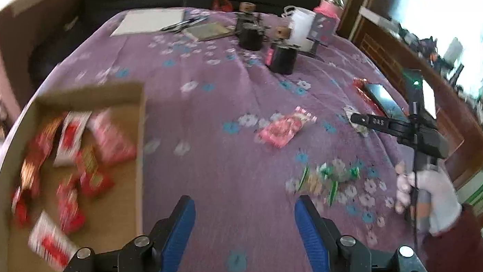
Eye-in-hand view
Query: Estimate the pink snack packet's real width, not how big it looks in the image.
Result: 3.5 centimetres
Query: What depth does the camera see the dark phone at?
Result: 43.0 centimetres
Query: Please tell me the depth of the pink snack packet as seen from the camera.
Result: 29.4 centimetres
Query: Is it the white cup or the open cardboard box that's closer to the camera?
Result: the open cardboard box
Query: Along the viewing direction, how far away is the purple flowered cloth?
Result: 27.9 centimetres
